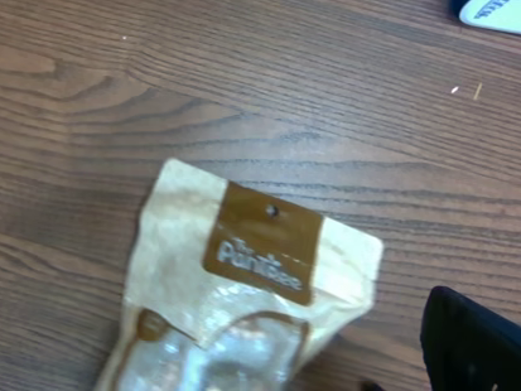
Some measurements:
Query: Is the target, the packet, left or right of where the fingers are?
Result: Right.
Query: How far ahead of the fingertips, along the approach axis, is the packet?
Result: Around 13.8 centimeters to go.
